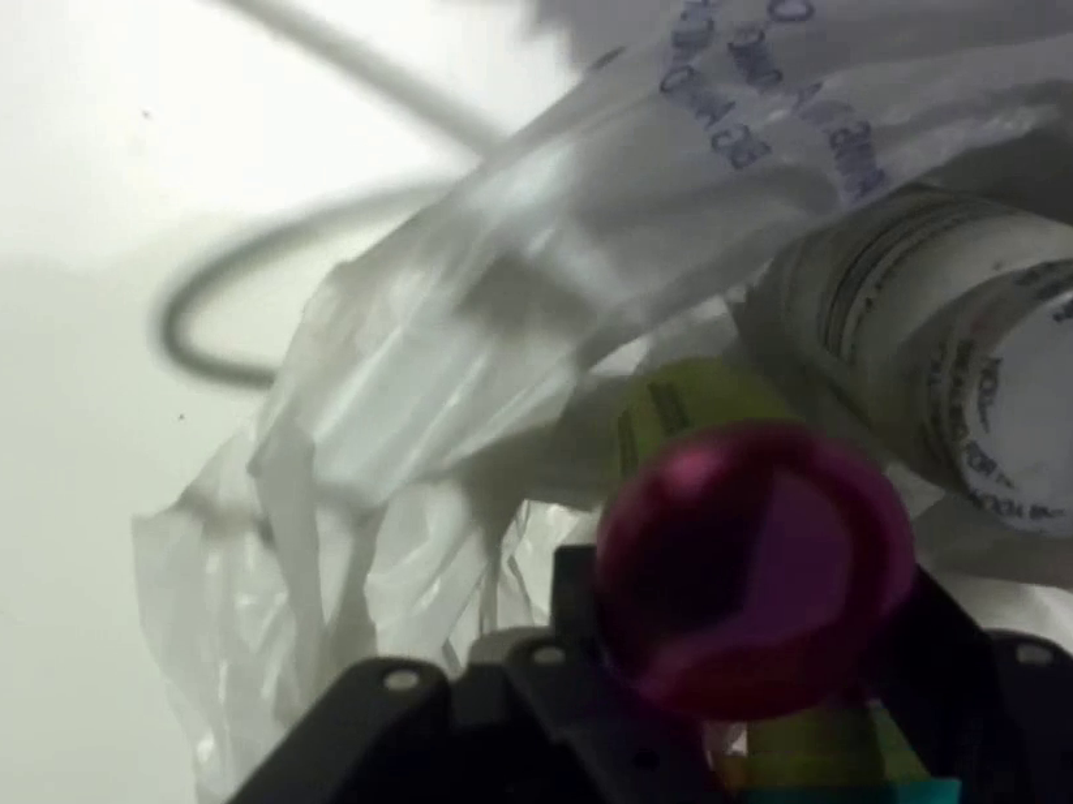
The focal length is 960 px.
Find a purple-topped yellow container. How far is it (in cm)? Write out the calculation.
Pixel: (752, 572)
Edges: (621, 489), (866, 654)
Size in pixels = √((866 - 621)² + (654 - 489)²) = 295 px
True size ≈ 4.6 cm
Depth = focal length · true size / size in pixels = 960 · 4.6 / 295 = 15.0 cm
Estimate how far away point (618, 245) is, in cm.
14.4
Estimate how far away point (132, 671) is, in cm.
24.8
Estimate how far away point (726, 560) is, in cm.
14.6
